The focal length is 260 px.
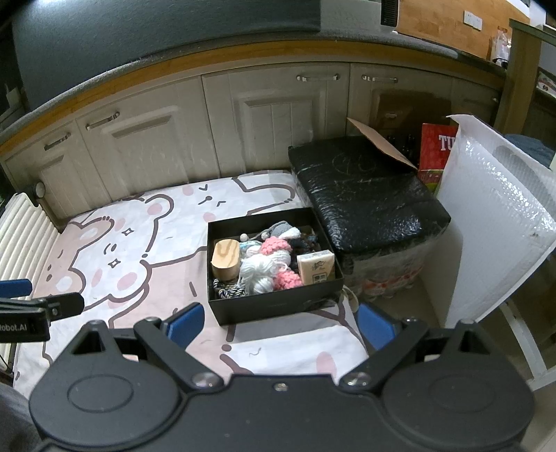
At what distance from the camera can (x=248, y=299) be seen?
0.343m

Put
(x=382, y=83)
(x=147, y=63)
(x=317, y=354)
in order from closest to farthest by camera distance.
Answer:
1. (x=317, y=354)
2. (x=147, y=63)
3. (x=382, y=83)

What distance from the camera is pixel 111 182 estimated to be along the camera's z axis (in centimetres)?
59.6

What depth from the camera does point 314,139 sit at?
639 mm

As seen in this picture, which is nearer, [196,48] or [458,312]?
[196,48]

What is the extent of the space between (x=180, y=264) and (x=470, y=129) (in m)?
0.621

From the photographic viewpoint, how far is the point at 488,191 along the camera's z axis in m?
0.354

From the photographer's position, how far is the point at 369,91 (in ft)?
1.815

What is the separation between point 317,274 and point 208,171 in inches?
17.16

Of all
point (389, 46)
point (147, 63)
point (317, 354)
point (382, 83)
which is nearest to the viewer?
point (317, 354)

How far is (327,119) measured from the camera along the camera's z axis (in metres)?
0.601

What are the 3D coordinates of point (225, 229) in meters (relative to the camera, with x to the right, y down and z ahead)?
(-0.106, -0.021, 0.471)

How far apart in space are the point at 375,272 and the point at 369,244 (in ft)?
0.250

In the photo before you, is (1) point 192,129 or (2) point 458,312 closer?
(2) point 458,312

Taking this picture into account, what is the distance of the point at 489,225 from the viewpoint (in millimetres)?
357

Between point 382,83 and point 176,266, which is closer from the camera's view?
point 176,266

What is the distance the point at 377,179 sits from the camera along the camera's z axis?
0.488 metres

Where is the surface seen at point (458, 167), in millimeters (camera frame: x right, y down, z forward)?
(362, -152, 428)

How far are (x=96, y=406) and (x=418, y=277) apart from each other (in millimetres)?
699

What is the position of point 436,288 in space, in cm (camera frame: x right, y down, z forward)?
(36.5, 11.3, 53.2)

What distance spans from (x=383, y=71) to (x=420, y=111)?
175mm

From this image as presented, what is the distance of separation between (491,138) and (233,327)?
1.778 feet

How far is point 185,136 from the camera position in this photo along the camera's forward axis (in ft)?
1.850
